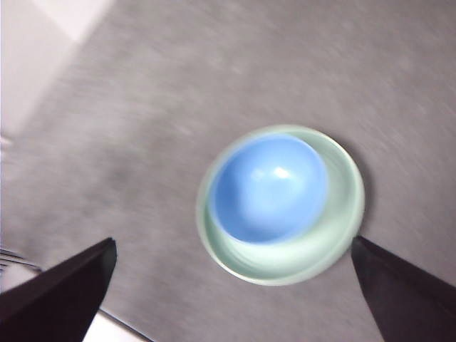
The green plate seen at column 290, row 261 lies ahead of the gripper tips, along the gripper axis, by 20.1 centimeters.
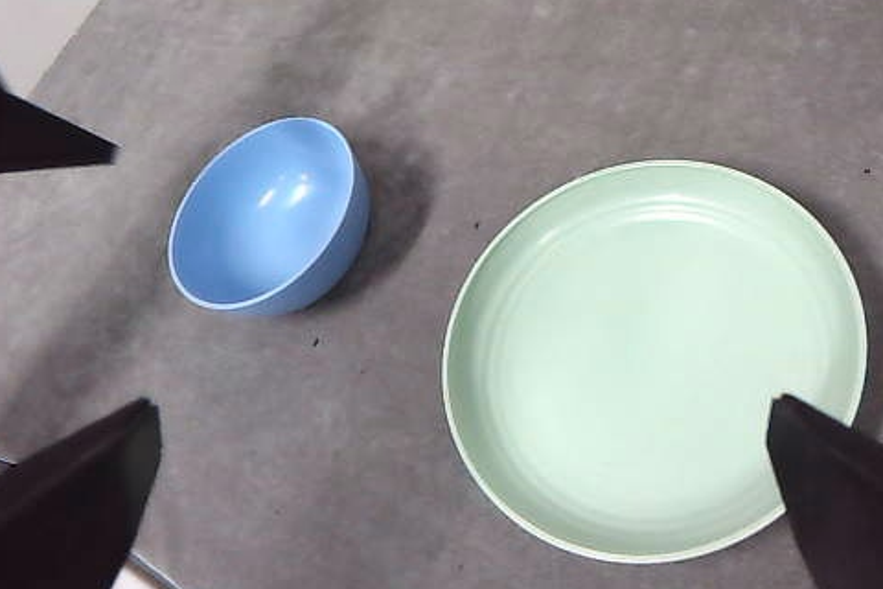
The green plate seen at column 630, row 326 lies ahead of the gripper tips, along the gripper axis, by 26.9 centimeters.
